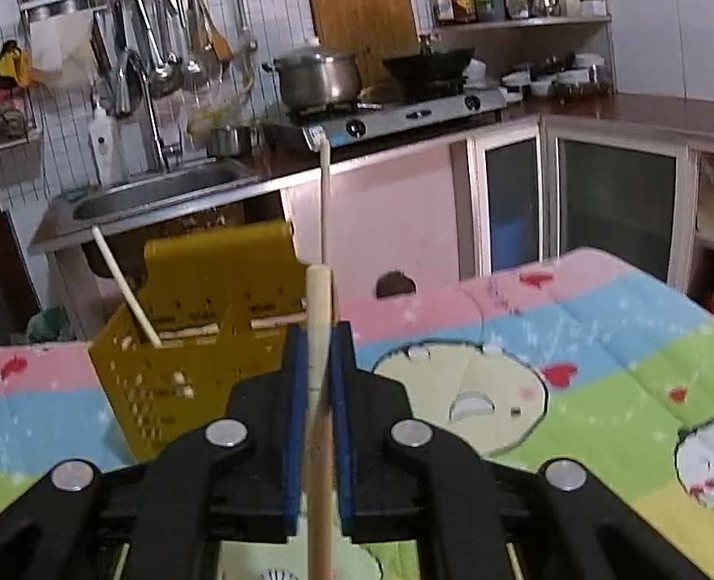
[request] How far is the chopstick located at 318,485 away from the quilt located at 638,405 in centimetres? A rough figure will do.
[reply] around 30 cm
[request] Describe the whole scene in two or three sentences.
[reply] A black gripper with blue-lined fingers holds a thin wooden stick above a surface covered in a colourful cartoon-print cloth. A yellow perforated holder with a stick in it stands on the cloth. Behind it is a kitchen with a sink, a gas stove with cookware, hanging utensils and glass-fronted cabinets.
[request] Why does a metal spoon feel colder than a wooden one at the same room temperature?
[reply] Metal conducts heat away from your hand faster than wood does.
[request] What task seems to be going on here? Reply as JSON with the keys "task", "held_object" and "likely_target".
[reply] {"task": "moving a stick into or out of a holder", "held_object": "thin wooden stick, like a chopstick", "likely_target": "yellow perforated holder"}
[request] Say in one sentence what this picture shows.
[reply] A gripper holds a wooden stick near a yellow holder on a cartoon-patterned cloth in a kitchen.
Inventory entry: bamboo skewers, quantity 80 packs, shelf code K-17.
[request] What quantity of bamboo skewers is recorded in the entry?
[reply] 80 packs
